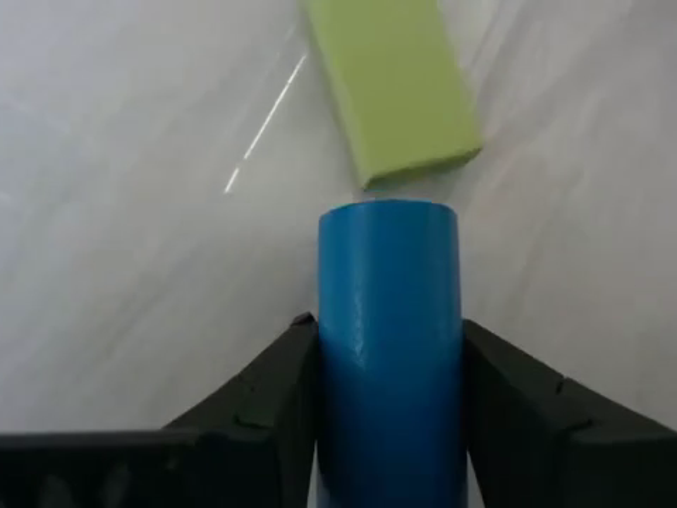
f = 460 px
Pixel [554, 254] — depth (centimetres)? 13 cm
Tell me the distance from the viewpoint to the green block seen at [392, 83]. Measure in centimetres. 11 cm
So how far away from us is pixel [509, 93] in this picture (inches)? 5 in
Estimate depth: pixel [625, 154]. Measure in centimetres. 13 cm
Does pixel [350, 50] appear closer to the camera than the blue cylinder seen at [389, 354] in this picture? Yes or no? no
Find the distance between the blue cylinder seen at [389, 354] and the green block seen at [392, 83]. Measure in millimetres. 65 mm
